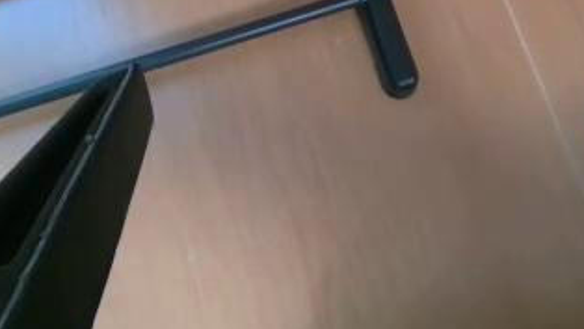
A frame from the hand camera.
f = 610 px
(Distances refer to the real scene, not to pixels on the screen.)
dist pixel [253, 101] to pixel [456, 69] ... 9.6 inches
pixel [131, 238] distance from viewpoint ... 27.9 inches
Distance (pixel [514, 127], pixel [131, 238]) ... 18.1 inches
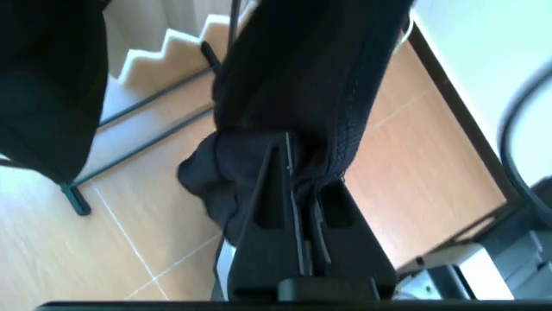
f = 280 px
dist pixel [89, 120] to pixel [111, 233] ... 30.5 inches
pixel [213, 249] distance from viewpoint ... 47.3 inches
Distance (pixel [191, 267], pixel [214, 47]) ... 38.7 inches
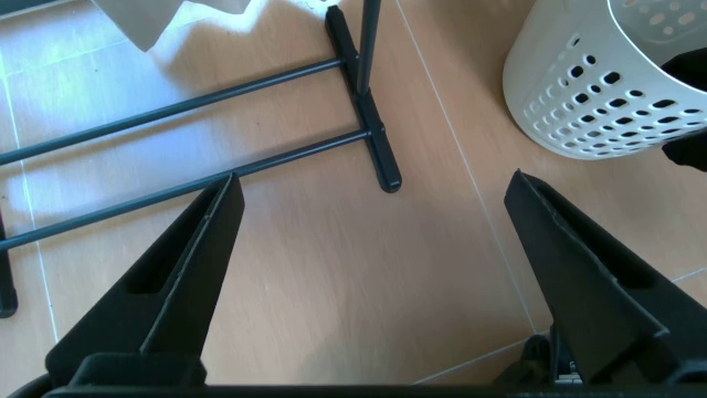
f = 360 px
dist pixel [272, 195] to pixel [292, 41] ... 13.4 inches
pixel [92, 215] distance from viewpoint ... 27.2 inches
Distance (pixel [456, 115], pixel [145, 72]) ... 26.0 inches
